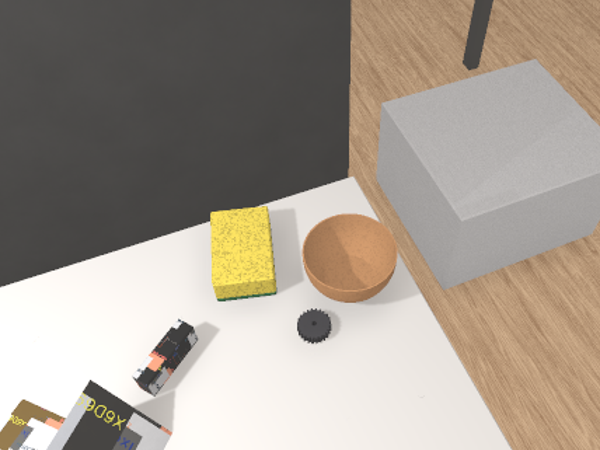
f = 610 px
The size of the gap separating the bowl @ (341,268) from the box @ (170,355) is 5.6 inches.
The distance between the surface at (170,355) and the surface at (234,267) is 5.1 inches.
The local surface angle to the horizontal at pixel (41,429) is 0°.
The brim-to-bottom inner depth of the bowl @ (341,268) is 2.2 inches.
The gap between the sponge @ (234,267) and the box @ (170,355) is 2.1 inches.
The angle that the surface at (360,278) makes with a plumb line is 90°.
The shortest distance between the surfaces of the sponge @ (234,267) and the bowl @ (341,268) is 1.5 inches.
